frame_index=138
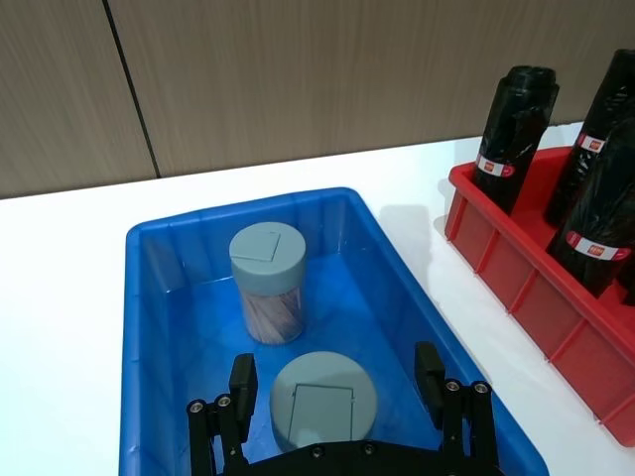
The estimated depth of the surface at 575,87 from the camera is 21.6 inches.
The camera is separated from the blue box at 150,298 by 10.3 inches.
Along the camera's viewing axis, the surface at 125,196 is 16.8 inches out.
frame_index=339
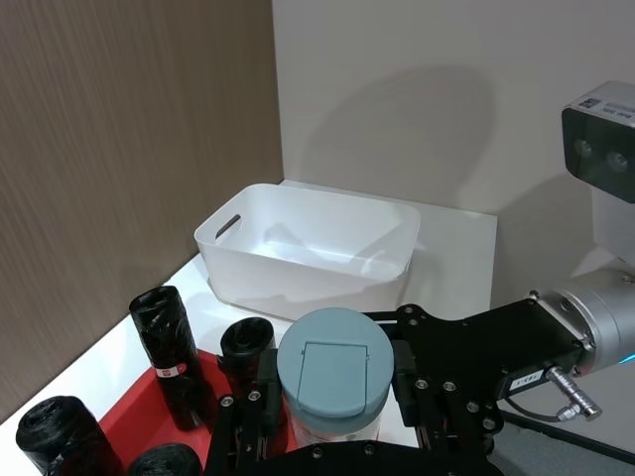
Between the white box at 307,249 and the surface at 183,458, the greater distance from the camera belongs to the white box at 307,249.
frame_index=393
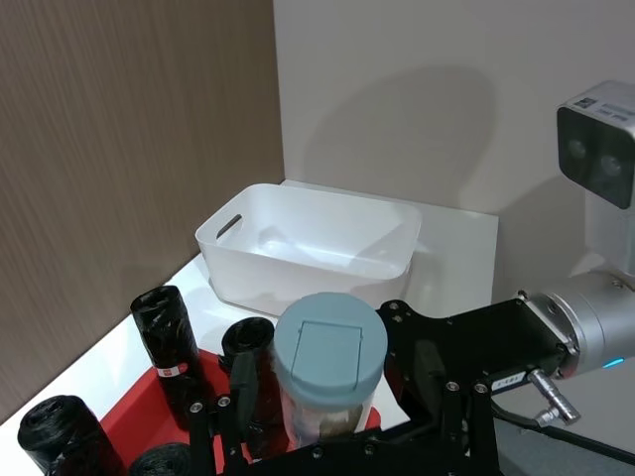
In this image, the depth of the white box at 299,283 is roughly 19.9 inches.
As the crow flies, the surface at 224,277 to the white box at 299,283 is 4.8 inches.
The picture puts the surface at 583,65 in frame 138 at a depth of 20.8 inches.
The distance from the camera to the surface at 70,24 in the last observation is 16.5 inches.
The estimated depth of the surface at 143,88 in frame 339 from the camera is 20.6 inches.
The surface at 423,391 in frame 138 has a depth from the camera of 6.5 inches.
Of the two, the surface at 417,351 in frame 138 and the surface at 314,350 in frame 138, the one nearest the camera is the surface at 417,351 in frame 138.
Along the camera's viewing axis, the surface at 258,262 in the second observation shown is 20.0 inches out.
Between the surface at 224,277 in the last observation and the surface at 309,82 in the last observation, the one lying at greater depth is the surface at 309,82 in the last observation.
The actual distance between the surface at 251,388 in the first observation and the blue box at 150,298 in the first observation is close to 5.0 inches.
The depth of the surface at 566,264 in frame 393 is 30.5 inches.
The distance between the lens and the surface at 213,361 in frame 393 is 16.7 inches.
